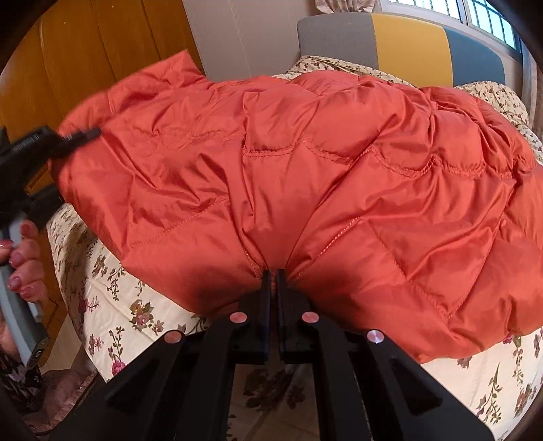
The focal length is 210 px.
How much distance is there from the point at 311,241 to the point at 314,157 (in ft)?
0.17

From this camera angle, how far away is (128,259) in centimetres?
12.0

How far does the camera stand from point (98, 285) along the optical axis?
0.13 m

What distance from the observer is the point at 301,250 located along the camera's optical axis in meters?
0.12

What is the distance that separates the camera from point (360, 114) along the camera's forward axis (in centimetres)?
12.3

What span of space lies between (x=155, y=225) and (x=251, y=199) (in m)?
0.07

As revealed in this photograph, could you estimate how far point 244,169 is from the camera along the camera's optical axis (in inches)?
5.25

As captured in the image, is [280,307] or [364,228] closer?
[280,307]

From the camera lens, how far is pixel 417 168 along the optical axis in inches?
4.68

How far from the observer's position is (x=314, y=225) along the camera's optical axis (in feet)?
0.38

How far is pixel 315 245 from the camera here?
113 mm

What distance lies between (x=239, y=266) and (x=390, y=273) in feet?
0.28

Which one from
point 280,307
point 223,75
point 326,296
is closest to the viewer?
point 280,307

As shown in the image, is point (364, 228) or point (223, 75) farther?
point (223, 75)

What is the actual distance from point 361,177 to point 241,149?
0.08m

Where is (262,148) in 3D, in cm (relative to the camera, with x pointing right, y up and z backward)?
(-0.6, 5.3, -13.5)

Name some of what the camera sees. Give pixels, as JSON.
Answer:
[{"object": "wooden wardrobe", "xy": [85, 51]}, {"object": "floral bedspread", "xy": [112, 305]}]

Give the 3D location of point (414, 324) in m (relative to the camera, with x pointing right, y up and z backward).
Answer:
(0.075, -0.051, -0.080)
